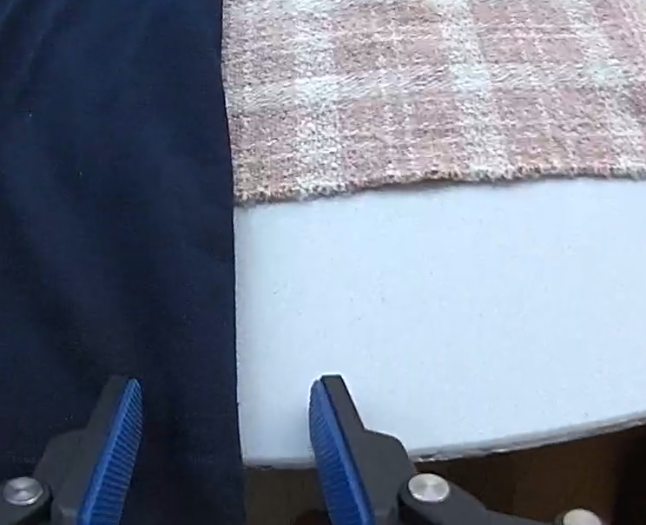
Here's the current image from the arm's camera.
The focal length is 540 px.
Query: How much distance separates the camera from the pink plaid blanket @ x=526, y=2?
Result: Approx. 16.5cm
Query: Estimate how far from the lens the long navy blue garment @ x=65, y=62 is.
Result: Approx. 17.2cm
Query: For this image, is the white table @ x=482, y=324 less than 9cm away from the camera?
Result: No
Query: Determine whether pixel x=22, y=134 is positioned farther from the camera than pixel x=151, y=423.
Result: Yes
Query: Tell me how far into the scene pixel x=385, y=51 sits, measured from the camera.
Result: Approx. 16.3cm
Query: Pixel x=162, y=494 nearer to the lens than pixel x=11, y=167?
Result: Yes
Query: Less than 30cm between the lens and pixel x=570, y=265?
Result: Yes
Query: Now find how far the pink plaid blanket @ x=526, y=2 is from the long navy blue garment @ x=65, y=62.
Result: Approx. 17.0cm
